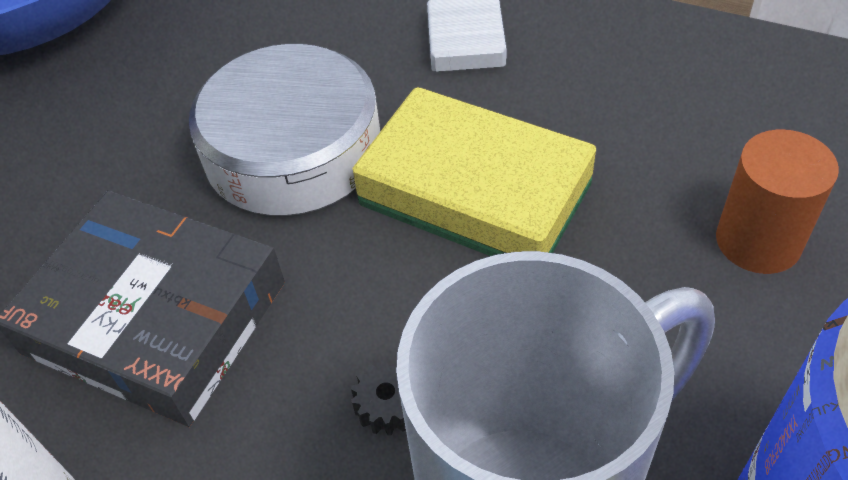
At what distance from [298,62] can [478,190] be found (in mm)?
111

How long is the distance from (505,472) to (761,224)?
0.139 meters

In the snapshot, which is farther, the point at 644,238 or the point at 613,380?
the point at 644,238

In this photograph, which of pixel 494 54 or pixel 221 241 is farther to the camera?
pixel 494 54

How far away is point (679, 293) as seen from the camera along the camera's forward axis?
0.247 m

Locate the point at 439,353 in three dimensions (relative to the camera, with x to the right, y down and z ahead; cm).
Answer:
(0.5, 3.3, 25.5)

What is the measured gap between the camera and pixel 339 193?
39.2cm

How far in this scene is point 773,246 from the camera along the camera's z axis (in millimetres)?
348

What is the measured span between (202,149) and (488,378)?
0.173 meters

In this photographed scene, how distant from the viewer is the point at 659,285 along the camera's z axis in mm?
362

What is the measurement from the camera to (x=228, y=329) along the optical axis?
339 millimetres

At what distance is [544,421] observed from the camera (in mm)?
313

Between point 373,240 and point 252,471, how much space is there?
11.4 centimetres

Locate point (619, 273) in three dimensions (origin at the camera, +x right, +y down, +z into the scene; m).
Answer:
(0.082, 0.014, 0.367)

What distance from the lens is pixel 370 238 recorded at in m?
0.386

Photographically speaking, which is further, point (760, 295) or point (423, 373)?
point (760, 295)

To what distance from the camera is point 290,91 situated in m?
0.396
